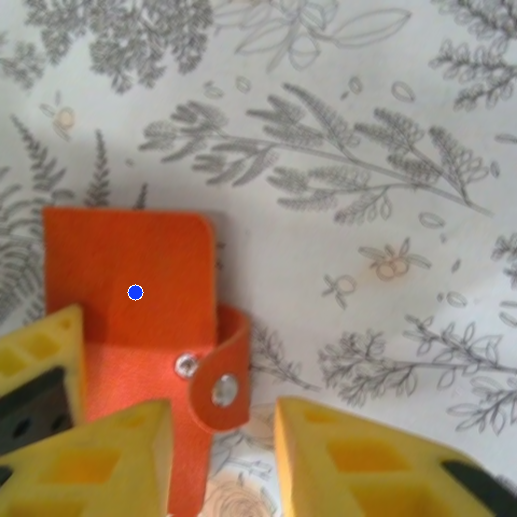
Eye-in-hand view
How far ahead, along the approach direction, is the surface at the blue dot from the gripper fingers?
0.059 m
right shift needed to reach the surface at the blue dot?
no
